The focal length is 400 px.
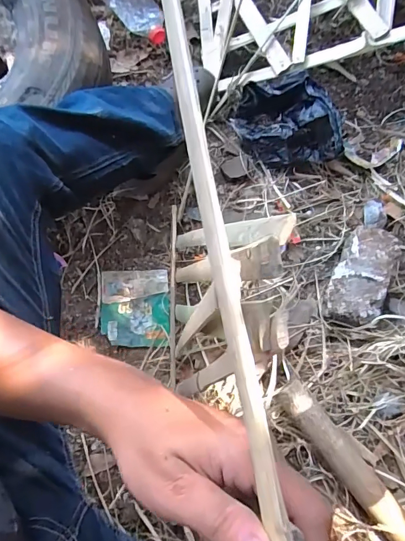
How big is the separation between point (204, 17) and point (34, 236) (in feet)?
2.520

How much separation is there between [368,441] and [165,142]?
1.889ft

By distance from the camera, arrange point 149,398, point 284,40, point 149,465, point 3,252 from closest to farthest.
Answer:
point 149,465 < point 149,398 < point 3,252 < point 284,40

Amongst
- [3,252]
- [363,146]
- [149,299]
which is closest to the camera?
[3,252]

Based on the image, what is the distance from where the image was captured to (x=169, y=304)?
0.718 m

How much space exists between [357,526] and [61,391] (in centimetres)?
53.2

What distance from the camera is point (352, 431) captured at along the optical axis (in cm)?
61.9

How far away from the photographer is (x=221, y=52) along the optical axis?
0.893 m

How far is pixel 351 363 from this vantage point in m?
0.620

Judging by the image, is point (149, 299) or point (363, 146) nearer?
point (149, 299)

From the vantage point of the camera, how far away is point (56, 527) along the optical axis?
0.322m

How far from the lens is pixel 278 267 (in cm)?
22.6

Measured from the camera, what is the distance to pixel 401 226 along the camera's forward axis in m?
0.744

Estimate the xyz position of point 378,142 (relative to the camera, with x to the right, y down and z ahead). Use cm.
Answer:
(35.3, -25.8, 81.2)

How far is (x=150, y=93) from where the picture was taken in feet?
2.315

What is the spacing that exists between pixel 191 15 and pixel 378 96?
467mm

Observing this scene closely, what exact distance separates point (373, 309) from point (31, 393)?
54.4cm

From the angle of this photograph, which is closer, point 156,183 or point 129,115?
point 129,115

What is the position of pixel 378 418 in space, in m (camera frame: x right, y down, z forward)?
(0.265, 0.223, 0.605)

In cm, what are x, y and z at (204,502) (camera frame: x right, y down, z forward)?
(0.1, 10.2, 17.8)

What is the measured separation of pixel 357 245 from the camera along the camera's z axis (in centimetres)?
68.3

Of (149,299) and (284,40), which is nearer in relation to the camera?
(149,299)

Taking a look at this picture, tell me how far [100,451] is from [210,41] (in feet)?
2.801
